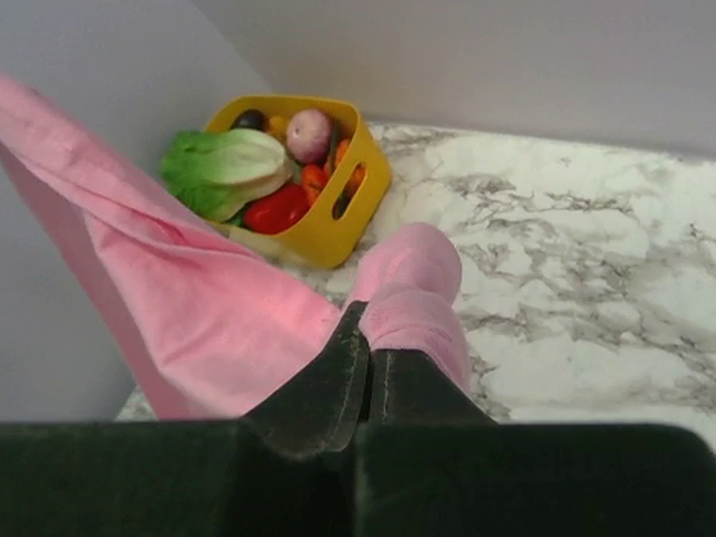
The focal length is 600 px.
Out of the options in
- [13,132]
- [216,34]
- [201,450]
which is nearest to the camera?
[201,450]

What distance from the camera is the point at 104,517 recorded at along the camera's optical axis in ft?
0.106

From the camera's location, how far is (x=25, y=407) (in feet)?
2.772

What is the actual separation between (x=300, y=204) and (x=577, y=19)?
42.9 cm

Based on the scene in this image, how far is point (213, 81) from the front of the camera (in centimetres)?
92.3

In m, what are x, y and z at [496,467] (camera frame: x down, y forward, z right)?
(0.011, 0.032, 0.007)

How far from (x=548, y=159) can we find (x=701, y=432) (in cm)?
35.0

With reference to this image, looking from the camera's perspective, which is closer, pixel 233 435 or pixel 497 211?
pixel 233 435

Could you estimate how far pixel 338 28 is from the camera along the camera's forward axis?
74.0 cm

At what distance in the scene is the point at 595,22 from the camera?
1.694ft

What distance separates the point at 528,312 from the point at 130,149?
1.939 feet

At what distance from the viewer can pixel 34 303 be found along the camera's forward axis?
82.1 cm

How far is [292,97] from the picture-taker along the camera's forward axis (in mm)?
838

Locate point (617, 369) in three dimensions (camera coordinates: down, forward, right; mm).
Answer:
(95, 549, 243)

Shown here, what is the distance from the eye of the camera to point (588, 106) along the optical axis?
0.630 meters

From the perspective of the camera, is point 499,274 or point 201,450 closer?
point 201,450

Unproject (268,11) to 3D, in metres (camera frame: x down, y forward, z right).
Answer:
(-0.340, 0.786, -0.118)

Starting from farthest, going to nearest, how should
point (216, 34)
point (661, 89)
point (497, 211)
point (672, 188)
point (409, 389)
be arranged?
1. point (216, 34)
2. point (497, 211)
3. point (672, 188)
4. point (661, 89)
5. point (409, 389)

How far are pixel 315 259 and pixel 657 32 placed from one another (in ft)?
1.528

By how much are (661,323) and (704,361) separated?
2.01 inches

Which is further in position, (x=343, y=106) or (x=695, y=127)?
(x=343, y=106)

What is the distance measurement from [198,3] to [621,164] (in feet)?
2.058

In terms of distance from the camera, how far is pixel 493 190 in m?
0.727
